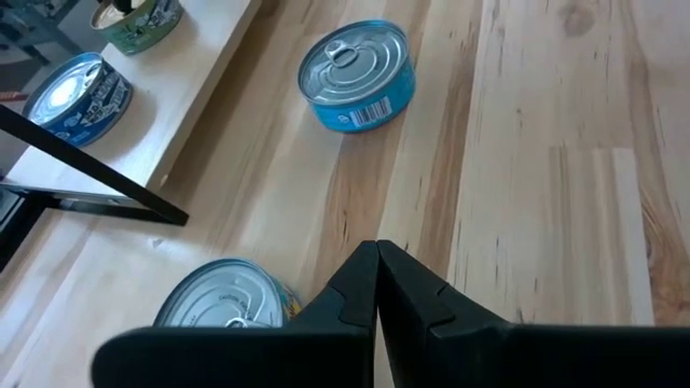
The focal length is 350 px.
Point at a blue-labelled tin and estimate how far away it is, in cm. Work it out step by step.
Position in the image: (356, 77)
Endpoints: (311, 104), (408, 50)
Apparent size = sqrt((408 - 311)^2 + (104 - 50)^2) = 111 px
Real size ≈ 7.6 cm
Depth = focal length * real size / apparent size = 350 * 7.6 / 111 = 24.0 cm
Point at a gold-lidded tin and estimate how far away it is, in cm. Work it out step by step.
Position in the image: (135, 30)
Endpoints: (92, 27), (174, 27)
Apparent size = 174 - 92 = 82 px
Real size ≈ 7.8 cm
Depth = focal length * real size / apparent size = 350 * 7.8 / 82 = 33.3 cm
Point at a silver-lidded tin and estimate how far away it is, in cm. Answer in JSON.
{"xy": [229, 295], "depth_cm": 19.4}
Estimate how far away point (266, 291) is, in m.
0.186
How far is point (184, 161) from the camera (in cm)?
31.5
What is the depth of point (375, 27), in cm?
26.1
